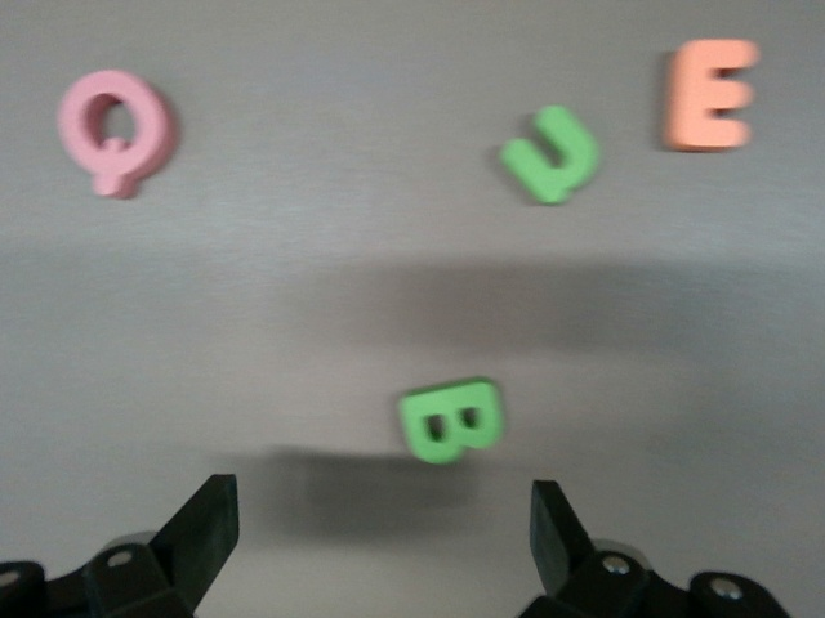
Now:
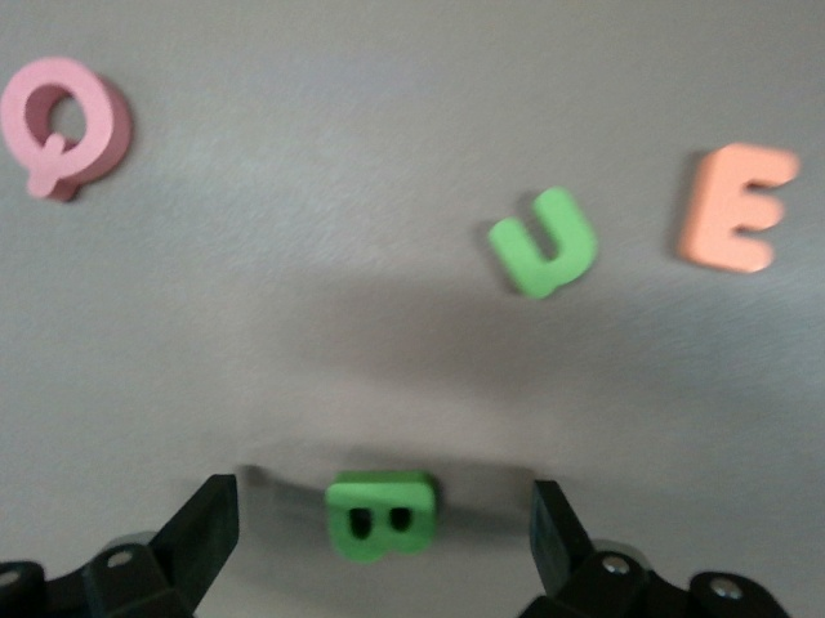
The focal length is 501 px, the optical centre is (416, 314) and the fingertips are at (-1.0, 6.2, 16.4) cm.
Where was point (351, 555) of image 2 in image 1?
[431, 455]
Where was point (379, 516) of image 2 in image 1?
[450, 419]
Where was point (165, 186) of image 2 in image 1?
[209, 173]
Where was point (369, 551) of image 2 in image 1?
[446, 449]
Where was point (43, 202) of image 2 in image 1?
[106, 200]
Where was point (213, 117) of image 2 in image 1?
[244, 104]
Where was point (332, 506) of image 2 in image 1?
[408, 417]
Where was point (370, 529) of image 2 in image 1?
[444, 432]
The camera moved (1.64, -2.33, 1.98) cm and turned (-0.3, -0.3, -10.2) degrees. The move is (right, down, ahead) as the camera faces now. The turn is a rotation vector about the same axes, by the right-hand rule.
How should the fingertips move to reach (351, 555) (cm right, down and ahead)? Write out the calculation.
In image 1: (431, 455)
Lens distortion: small
With the camera's turn undone = (431, 455) rotated by (0.3, 0.3, 10.2) degrees = (409, 453)
Shift in y = 453 − 555 = -102 px
Pixels from centre = 453 − 314 = 139 px
Depth = (focal length × move down − pixels from centre × move ahead) ÷ shift = (501 × (-2.33) − 139 × 1.98) ÷ (-102) = (-1167.33 − 275.22) ÷ (-102) = -1442.55 ÷ (-102) = 14.1 cm
Right of the camera = (x − centre x) × depth ÷ focal length = (351 − 416) × 14.1 ÷ 501 = -1.8 cm
Down from the camera = (y − centre y) × depth ÷ focal length = (555 − 314) × 14.1 ÷ 501 = 6.8 cm
From the fingertips = (right, down, depth) − fingertips = (-1.8, 6.8, 14.1) − (-1.0, 6.2, 16.4) = (-0.8, 0.6, -2.3) cm
Between the fingers? yes
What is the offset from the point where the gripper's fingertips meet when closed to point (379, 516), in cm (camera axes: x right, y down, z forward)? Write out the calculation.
In image 1: (450, 419)
Lens distortion: small
With the camera's turn undone = (450, 419) rotated by (0.3, 0.3, 10.2) degrees = (434, 421)
Shift in y = 421 − 516 = -95 px
Pixels from centre = 421 − 314 = 107 px
Depth = (focal length × move down − pixels from centre × move ahead) ÷ shift = (501 × (-2.33) − 107 × 1.98) ÷ (-95) = (-1167.33 − 211.86) ÷ (-95) = -1379.19 ÷ (-95) = 14.5 cm
Right of the camera = (x − centre x) × depth ÷ focal length = (379 − 416) × 14.5 ÷ 501 = -1.1 cm
Down from the camera = (y − centre y) × depth ÷ focal length = (516 − 314) × 14.5 ÷ 501 = 5.8 cm
From the fingertips = (right, down, depth) − fingertips = (-1.1, 5.8, 14.5) − (-1.0, 6.2, 16.4) = (-0.1, -0.4, -1.9) cm
Between the fingers? yes
